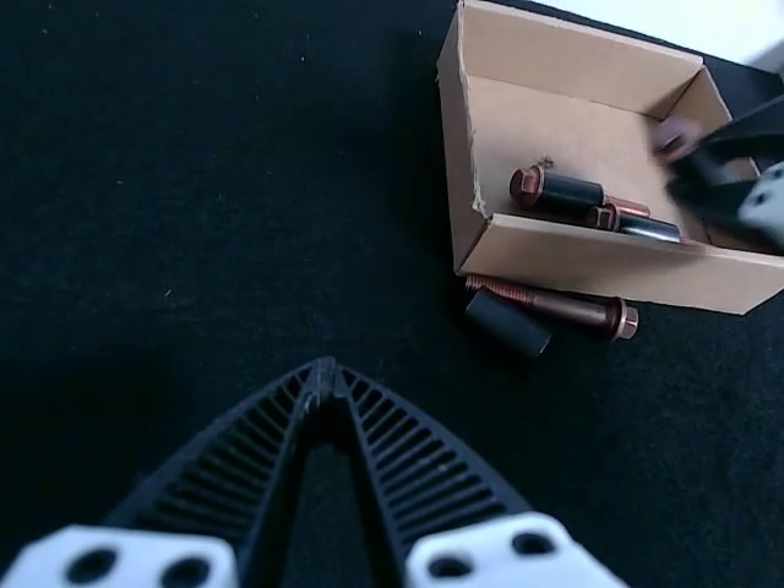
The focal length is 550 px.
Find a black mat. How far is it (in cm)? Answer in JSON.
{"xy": [185, 184], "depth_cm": 23.0}
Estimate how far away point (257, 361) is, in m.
0.194
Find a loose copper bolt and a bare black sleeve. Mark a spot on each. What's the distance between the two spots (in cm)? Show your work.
Loose copper bolt: at (551, 305), depth ≈ 22.8 cm
Bare black sleeve: at (505, 321), depth ≈ 21.5 cm
Difference across the image ≈ 2.3 cm
Depth difference = 22.8 - 21.5 = 1.3 cm
Total distance = √(difference across the image² + depth difference²) = √(2.3² + 1.3²) = 2.6 cm
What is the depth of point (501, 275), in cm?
23.1
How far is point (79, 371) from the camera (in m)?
0.180
